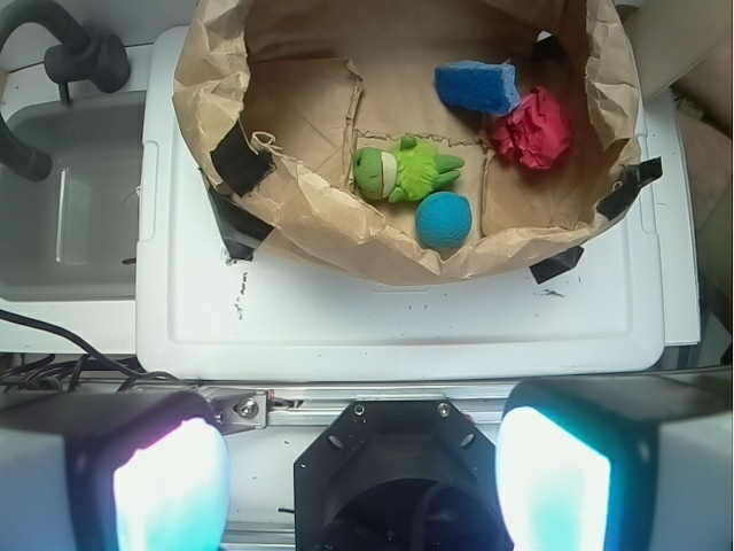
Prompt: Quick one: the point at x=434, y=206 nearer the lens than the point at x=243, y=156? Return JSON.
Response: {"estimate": false}

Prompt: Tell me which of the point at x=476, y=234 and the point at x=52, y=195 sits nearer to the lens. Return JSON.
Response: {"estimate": "point at x=476, y=234"}

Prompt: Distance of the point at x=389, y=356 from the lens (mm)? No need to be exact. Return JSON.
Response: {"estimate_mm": 287}

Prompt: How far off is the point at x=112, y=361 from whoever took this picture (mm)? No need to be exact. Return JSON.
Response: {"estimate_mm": 300}

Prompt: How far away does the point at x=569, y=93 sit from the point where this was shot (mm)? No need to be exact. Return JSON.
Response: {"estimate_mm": 273}

